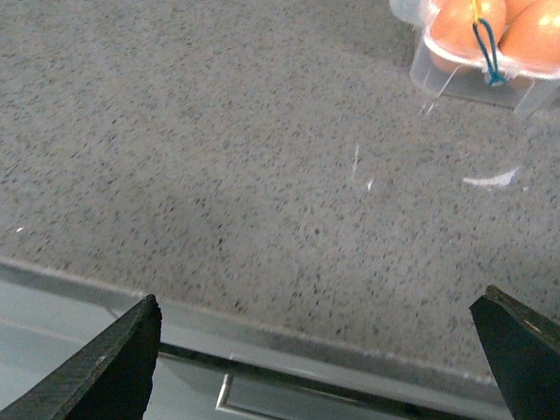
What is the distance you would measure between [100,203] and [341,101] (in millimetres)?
157

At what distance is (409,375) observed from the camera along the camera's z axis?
16.6 centimetres

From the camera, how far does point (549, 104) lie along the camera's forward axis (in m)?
0.26

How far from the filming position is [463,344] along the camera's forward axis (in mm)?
166

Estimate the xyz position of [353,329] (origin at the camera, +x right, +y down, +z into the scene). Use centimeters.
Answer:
(3.2, 5.2, 16.7)

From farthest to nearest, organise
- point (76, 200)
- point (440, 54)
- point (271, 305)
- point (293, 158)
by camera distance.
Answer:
point (440, 54)
point (293, 158)
point (76, 200)
point (271, 305)

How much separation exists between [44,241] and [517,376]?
19.4 centimetres

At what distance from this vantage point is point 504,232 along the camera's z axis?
0.20 meters

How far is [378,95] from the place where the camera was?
25.6 centimetres

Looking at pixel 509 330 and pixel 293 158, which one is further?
pixel 293 158

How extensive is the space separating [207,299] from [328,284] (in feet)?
0.18

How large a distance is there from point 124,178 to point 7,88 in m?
0.11

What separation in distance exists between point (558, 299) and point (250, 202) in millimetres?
158

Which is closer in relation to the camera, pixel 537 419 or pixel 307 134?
pixel 537 419

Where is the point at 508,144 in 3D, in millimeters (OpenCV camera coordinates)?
(143, -41, 240)

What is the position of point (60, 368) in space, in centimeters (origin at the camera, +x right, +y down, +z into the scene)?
(-4.1, 2.9, 6.9)

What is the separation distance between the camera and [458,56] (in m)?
0.24

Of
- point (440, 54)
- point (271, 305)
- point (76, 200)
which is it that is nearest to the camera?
point (271, 305)

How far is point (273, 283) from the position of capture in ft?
0.58

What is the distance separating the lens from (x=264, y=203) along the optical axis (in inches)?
7.90

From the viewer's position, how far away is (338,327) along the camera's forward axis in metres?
0.17

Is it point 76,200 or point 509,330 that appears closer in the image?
point 509,330

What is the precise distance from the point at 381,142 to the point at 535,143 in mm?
101
